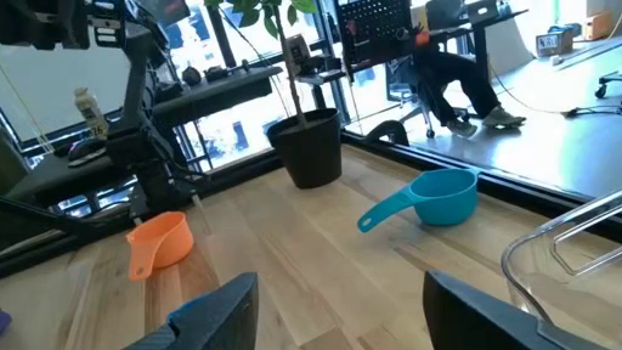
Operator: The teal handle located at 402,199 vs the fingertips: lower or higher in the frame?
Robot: higher
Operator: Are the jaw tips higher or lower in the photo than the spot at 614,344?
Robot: higher
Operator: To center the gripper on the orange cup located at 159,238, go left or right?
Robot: left
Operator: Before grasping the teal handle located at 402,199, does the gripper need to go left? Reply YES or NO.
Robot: NO
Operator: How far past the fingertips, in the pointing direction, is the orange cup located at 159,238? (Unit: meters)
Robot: approximately 0.370 meters
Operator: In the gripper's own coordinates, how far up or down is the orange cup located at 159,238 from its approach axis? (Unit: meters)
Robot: down 0.144 meters
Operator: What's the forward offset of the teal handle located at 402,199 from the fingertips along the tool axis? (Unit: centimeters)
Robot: approximately 30.4 centimeters
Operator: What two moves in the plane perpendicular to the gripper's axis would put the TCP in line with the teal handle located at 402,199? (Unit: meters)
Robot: right 0.089 meters / down 0.071 meters
